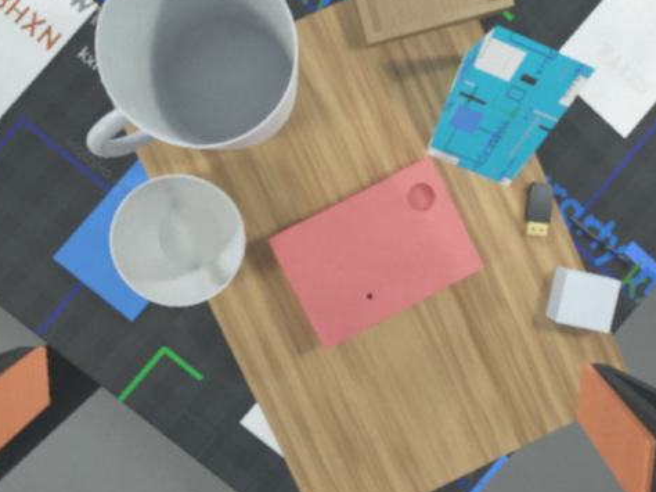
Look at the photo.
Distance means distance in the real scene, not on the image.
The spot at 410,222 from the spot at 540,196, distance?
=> ~9.7 cm.
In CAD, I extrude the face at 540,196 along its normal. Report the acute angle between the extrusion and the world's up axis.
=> ~1 degree.
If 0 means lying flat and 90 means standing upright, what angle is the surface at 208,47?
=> ~0 degrees.
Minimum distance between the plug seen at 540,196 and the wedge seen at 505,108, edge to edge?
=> ~1.4 cm.
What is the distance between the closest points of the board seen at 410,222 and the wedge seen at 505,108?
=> ~0.3 cm.
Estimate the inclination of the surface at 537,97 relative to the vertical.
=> ~45 degrees.
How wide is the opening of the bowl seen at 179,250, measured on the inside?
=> ~8.0 cm.
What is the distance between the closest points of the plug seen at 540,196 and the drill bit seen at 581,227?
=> ~1.4 cm.
